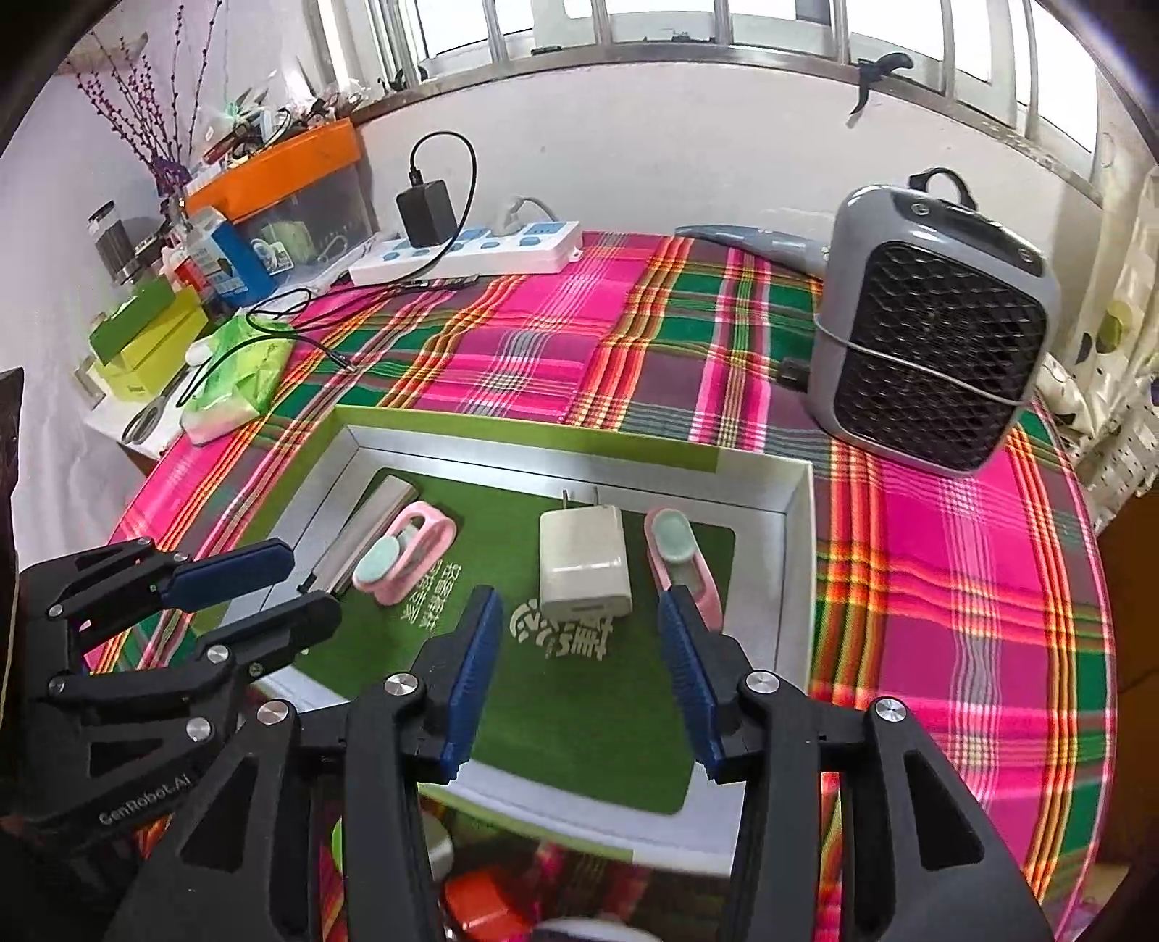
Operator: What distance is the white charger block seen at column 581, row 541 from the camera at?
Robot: 0.165 meters.
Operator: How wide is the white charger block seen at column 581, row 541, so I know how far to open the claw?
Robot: 0.032 meters.
